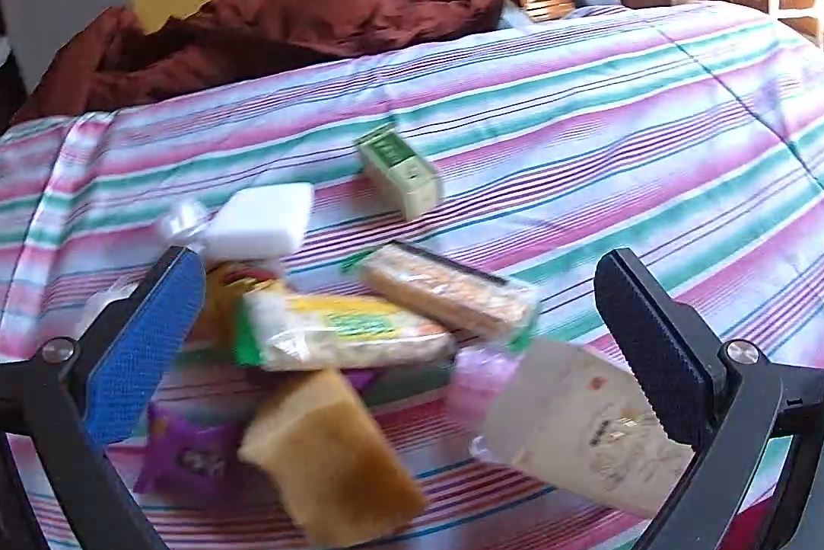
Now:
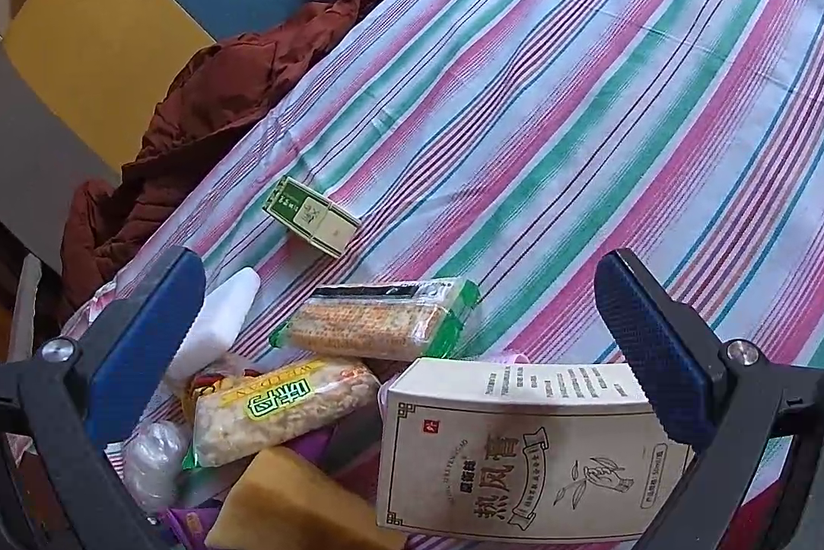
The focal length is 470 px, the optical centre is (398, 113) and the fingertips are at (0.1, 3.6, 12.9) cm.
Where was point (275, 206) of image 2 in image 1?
[371, 146]
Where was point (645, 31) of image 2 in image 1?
[721, 181]
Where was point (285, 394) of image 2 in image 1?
[366, 323]
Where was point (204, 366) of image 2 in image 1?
[254, 257]
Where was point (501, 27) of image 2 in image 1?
[612, 113]
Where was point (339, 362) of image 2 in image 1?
[413, 313]
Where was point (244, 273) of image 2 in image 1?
[302, 188]
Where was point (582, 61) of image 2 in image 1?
[670, 175]
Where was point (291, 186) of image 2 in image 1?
[394, 138]
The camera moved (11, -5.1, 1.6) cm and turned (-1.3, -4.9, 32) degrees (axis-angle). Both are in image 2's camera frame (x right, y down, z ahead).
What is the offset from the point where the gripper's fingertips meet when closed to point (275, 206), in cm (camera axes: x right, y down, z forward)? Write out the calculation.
Same point in image 1: (371, 146)
Lens distortion: small
Corrected for the turn = (371, 146) rotated by (1.3, 4.9, -32) degrees = (428, 134)
Shift in x = 428 - 275 = 153 px
Pixels from centre = 428 - 398 = 30 px
Depth = (focal length × move right - pixels from centre × move ahead) / shift = (470 × 11 - 30 × 1.6) / 153 = (5170 - 48) / 153 = 5122 / 153 = 33.5 cm
Right of the camera ≈ -9.2 cm
Down from the camera ≈ 6.9 cm
Offset = (right, down, depth) - fingertips = (-9.2, 6.9, 33.5) - (0.1, 3.6, 12.9) = (-9.3, 3.3, 20.6) cm
Is that point where the fingertips would close? no
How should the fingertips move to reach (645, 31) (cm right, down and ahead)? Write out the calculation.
Same point in image 1: (721, 181)
Lens distortion: too large to triangulate
Depth by eye ≈ 26.7 cm
Right of the camera ≈ 15.8 cm
Down from the camera ≈ -5.2 cm
Offset = (right, down, depth) - fingertips = (15.8, -5.2, 26.7) - (0.1, 3.6, 12.9) = (15.7, -8.8, 13.8) cm
Is that point where the fingertips would close? no
